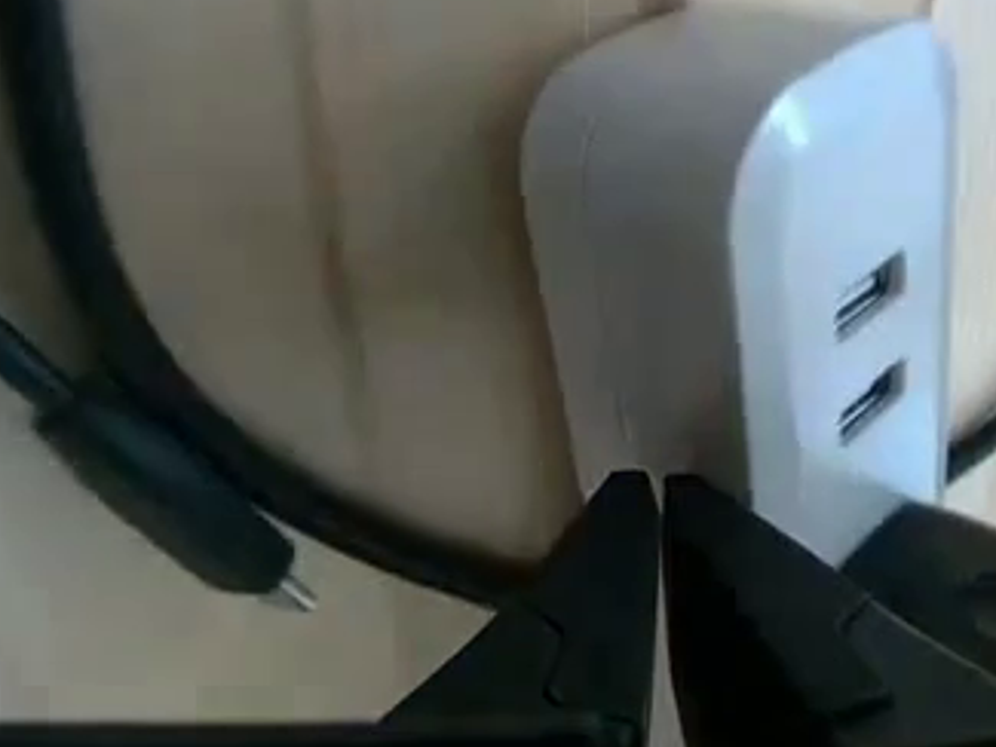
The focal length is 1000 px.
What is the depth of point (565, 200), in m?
0.105
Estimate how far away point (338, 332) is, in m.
0.112
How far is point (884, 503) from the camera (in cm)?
13.0
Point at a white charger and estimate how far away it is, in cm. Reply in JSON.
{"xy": [789, 298], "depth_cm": 9.9}
